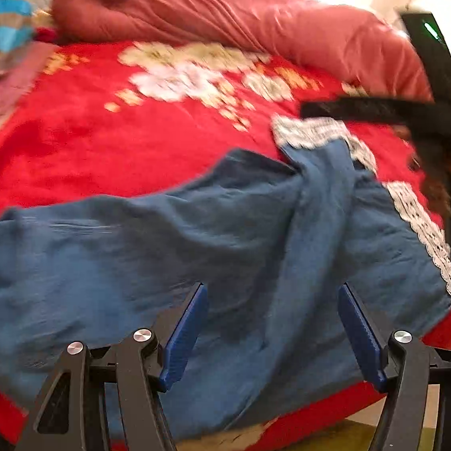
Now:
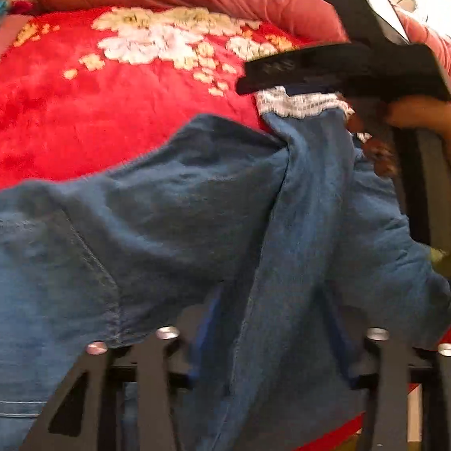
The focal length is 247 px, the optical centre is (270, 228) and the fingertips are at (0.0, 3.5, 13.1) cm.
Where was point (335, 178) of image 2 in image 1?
[339, 195]
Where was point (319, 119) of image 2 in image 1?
[325, 148]
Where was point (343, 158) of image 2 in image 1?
[345, 179]
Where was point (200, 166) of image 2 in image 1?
[237, 188]
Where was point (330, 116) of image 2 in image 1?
[334, 145]
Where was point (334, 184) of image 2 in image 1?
[338, 200]
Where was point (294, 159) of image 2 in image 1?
[306, 182]
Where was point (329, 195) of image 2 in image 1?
[335, 208]
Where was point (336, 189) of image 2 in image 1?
[339, 203]
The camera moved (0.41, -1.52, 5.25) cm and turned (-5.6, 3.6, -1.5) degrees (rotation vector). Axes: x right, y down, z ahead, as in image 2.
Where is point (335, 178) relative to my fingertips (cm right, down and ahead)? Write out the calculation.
In image 1: (339, 195)
Lens distortion: small
Corrected for the turn = (339, 195) rotated by (5.6, -3.6, 1.5) degrees = (325, 172)
Parallax in x = 325 - 335 = -10 px
Pixels from centre = 325 - 270 = 55 px
Depth = (focal length · move right - pixels from centre · move ahead) / parallax = (247 · 0.41 - 55 · 5.25) / (-10) = (101.27 - 288.75) / (-10) = -187.48 / (-10) = 18.7 cm
Right of the camera ≈ 5.1 cm
Down from the camera ≈ -3.9 cm
From the fingertips = (right, down, depth) - fingertips = (5.1, -3.9, 18.7) - (0.0, 3.5, 13.1) = (5.1, -7.4, 5.6) cm
Between the fingers? no
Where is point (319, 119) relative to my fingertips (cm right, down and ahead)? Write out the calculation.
In image 1: (325, 148)
Lens distortion: too large to triangulate
Estimated depth ≈ 22.0 cm
Right of the camera ≈ 4.7 cm
Down from the camera ≈ -10.6 cm
From the fingertips = (right, down, depth) - fingertips = (4.7, -10.6, 22.0) - (0.0, 3.5, 13.1) = (4.7, -14.1, 8.9) cm
Between the fingers? no
